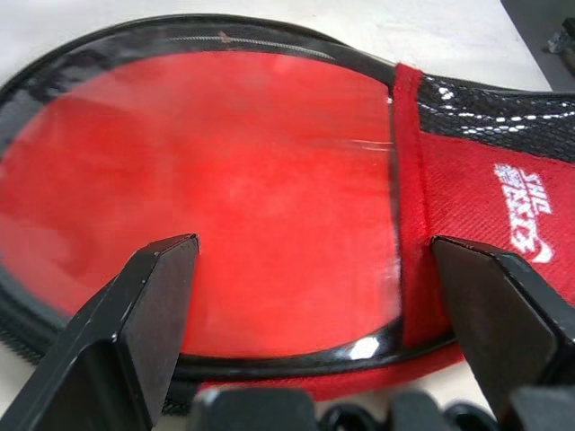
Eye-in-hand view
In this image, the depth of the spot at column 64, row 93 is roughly 13.4 cm.
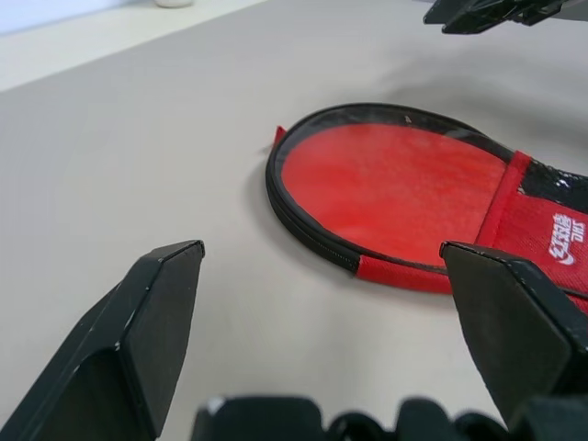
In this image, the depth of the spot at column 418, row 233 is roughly 21.2 cm.
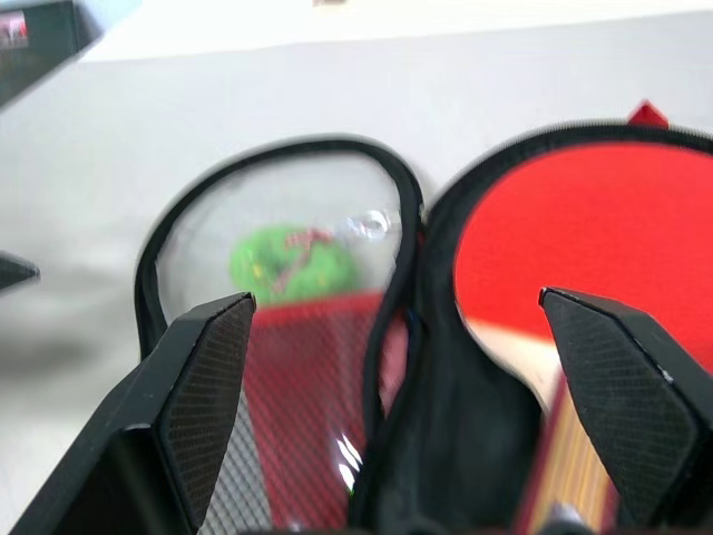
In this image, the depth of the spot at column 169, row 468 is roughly 6.2 cm.
